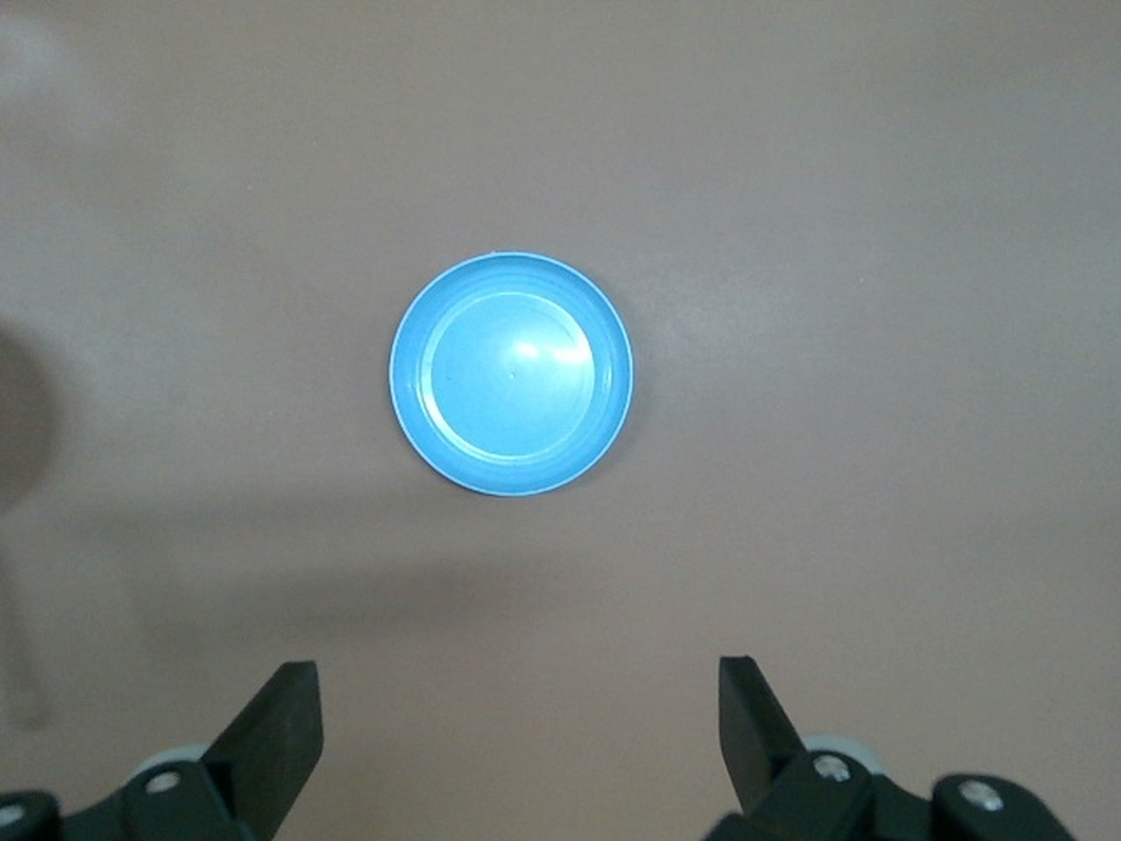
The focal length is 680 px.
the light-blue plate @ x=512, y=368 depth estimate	57 centimetres
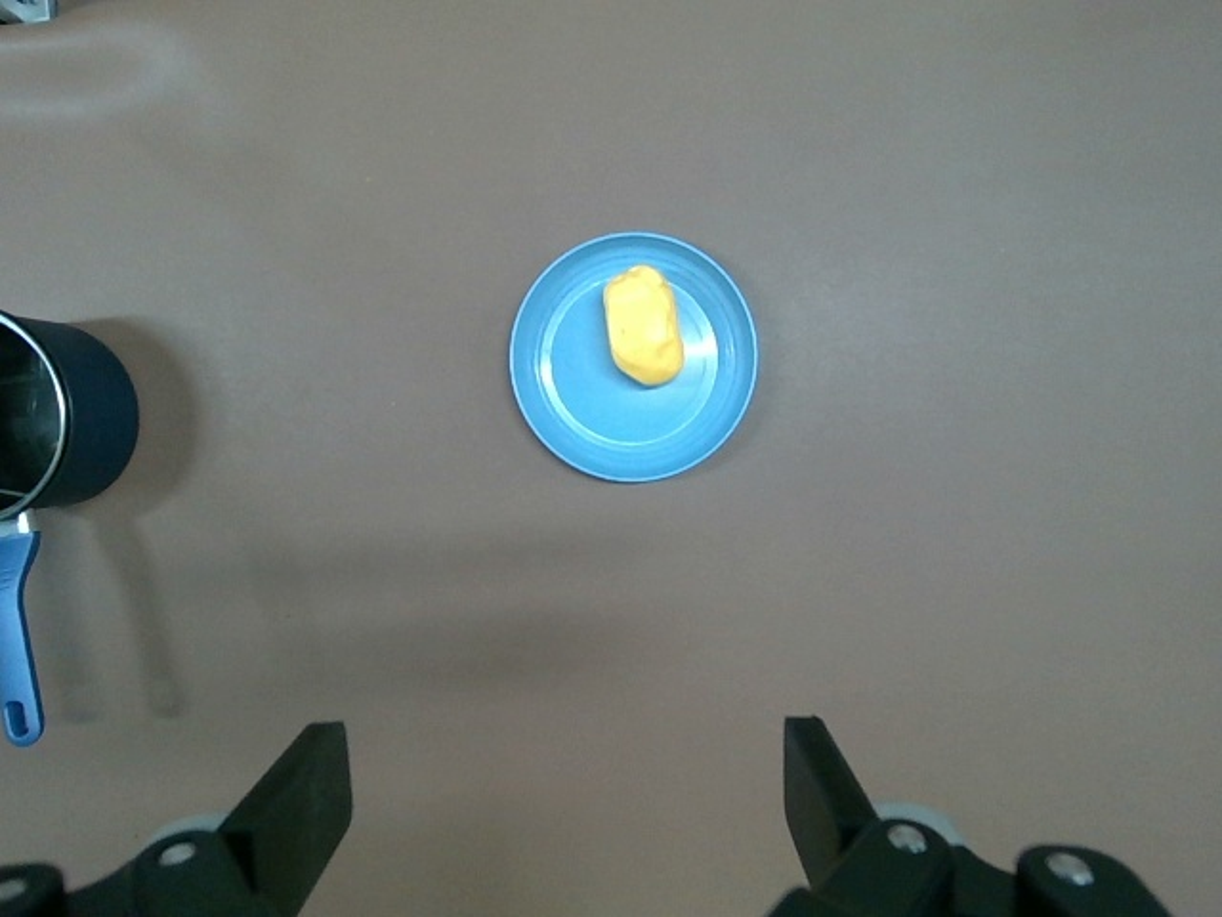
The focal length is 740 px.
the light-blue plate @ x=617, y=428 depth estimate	61 centimetres
